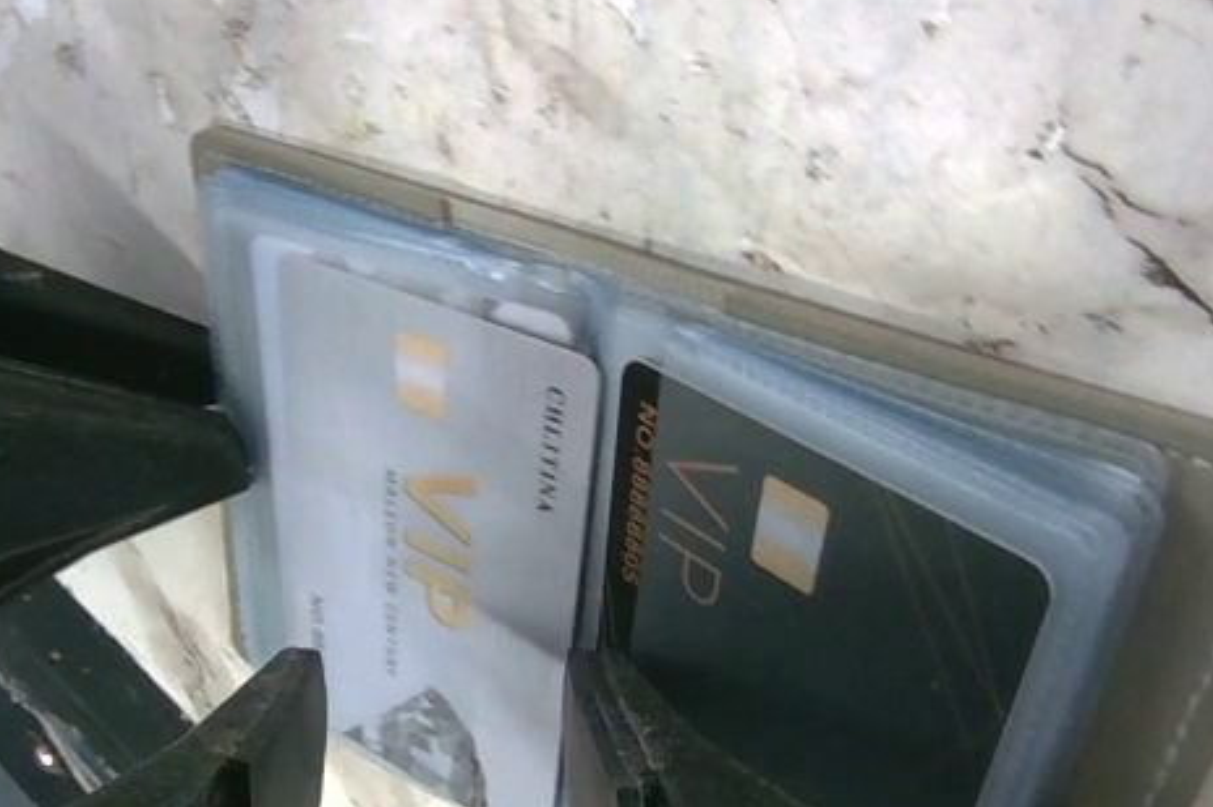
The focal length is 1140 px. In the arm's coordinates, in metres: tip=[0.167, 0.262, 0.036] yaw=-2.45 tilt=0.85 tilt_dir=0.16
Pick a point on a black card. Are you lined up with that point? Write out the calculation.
Black card: pixel (827, 620)
Where the gripper would land if it went straight down: (524, 625)
Error right in the image: about 0.045 m
Error up in the image: about 0.021 m
Image right, in the arm's axes = (cos(yaw), sin(yaw)) = (cos(-2.45), sin(-2.45)) = (-0.770, -0.638)
Image up, in the arm's axes = (-sin(yaw), cos(yaw)) = (0.638, -0.770)
Move = error right * image right + error up * image up = 0.045 * (-0.770, -0.638) + 0.021 * (0.638, -0.770) = (-0.021, -0.045) m
New position = tip + move = (0.167, 0.262) + (-0.021, -0.045) = (0.146, 0.217) m
Length of the move = sqrt((-0.021)^2 + (-0.045)^2) = 0.050 m
Lined up (within 0.02 m)? 0.050 >= 0.02, so no
